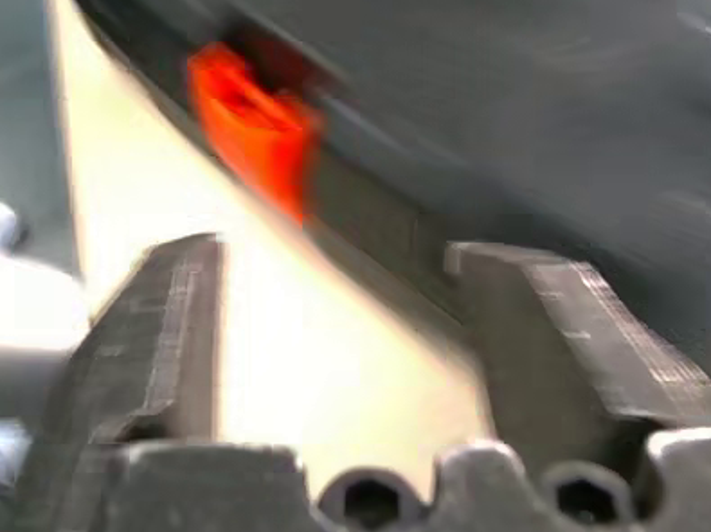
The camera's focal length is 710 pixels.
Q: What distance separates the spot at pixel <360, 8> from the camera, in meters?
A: The depth is 0.170 meters.
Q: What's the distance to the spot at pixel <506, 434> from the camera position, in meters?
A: The depth is 0.096 meters.
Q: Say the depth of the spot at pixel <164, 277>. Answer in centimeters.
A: 8.7 centimeters.
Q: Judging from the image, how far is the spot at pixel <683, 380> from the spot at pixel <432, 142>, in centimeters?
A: roughly 8.4 centimeters
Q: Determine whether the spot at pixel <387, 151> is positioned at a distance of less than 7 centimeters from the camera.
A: No.
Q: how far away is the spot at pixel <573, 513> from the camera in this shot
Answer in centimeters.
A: It's roughly 6.7 centimeters from the lens.
